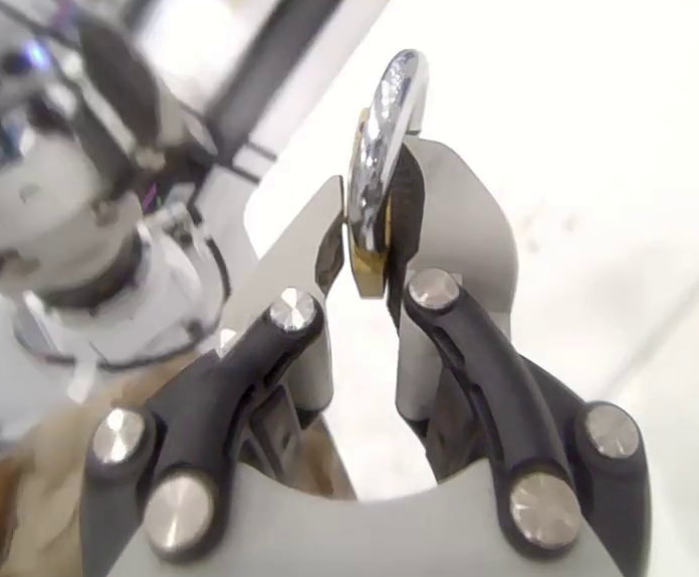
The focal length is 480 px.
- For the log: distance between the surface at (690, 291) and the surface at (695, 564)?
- 12 centimetres
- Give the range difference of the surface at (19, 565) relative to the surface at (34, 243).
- 62 centimetres
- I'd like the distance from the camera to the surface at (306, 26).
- 112 centimetres
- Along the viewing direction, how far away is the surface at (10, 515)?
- 92 centimetres
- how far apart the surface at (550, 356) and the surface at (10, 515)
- 102 centimetres
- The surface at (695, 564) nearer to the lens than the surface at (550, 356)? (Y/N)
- Y
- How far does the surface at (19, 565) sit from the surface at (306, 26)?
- 118 centimetres
